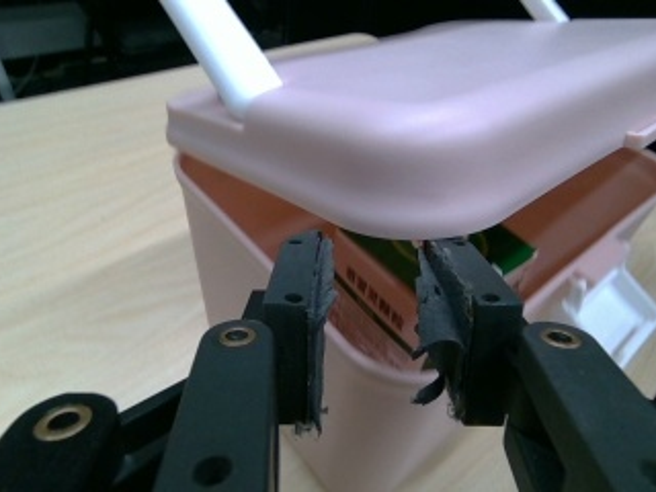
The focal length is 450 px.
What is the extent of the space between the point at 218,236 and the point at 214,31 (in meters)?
0.079

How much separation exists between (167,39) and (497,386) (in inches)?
55.03

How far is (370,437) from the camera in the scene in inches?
6.31

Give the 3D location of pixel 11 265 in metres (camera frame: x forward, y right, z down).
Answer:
(0.312, -0.221, 0.014)

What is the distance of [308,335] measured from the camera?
0.249 feet

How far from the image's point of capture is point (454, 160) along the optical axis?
0.095m

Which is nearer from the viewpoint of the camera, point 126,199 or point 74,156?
point 126,199

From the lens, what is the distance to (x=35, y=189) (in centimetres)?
37.6

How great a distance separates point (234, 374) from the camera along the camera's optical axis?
61mm

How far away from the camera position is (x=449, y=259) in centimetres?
9.1

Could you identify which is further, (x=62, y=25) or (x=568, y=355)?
(x=62, y=25)

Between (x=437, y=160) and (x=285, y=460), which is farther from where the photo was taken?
(x=285, y=460)

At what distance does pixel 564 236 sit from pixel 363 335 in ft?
0.490

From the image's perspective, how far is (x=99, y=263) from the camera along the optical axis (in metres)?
0.320

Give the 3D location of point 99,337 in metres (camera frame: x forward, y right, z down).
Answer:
(0.274, -0.140, 0.056)

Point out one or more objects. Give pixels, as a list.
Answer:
- lid [456,113]

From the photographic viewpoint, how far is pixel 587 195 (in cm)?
27.0

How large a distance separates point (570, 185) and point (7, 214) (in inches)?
16.21
